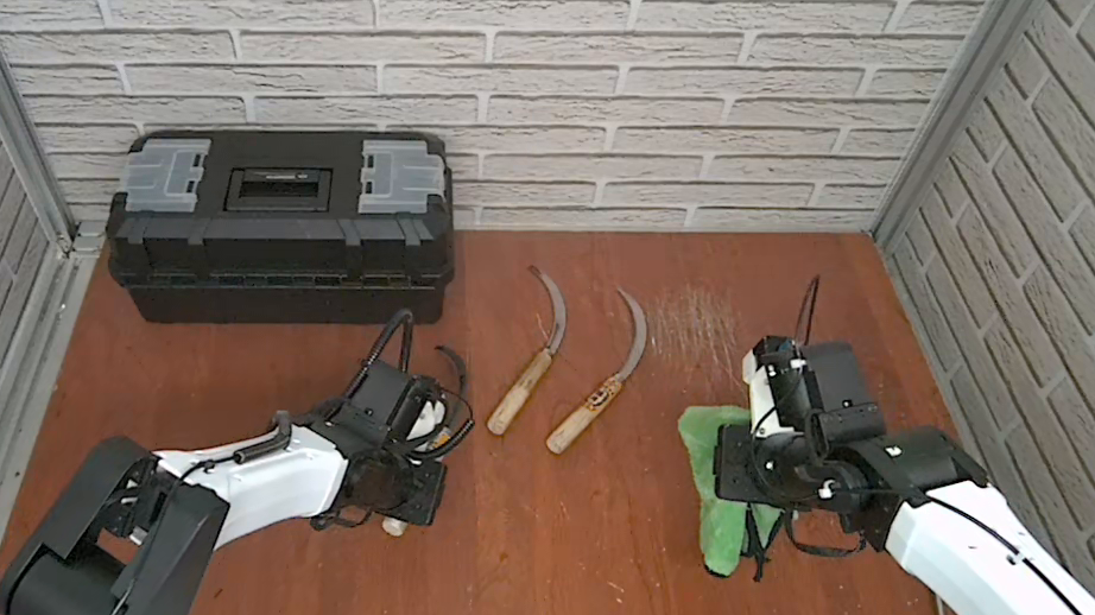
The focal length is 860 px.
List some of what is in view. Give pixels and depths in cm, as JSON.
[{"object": "black plastic toolbox", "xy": [283, 226], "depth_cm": 99.8}]
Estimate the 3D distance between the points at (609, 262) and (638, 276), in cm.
4.3
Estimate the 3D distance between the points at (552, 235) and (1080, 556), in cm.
71.3
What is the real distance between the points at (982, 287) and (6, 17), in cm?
122.0
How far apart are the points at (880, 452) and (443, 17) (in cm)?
69.3
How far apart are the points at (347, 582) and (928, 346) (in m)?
0.84
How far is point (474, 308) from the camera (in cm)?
114.0
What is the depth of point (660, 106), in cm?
112.1
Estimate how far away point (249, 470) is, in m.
0.58
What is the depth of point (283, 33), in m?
1.03
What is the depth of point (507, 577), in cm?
91.4
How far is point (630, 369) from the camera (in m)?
1.07
